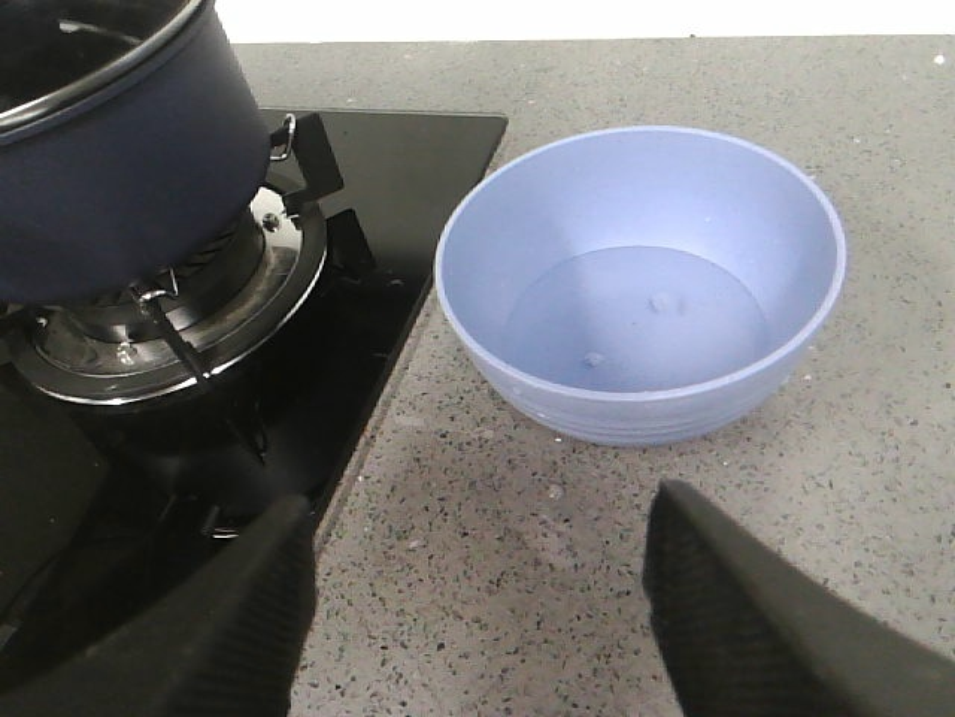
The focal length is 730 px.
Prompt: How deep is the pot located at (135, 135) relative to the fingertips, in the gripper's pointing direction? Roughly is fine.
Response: 7 inches

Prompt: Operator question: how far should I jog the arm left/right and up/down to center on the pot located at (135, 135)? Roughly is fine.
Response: left by 5 inches; up by 2 inches

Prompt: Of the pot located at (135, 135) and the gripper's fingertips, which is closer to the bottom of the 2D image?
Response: the gripper's fingertips

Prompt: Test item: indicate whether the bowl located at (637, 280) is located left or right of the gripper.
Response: right

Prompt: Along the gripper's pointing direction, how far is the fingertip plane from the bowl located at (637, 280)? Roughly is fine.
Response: 9 inches

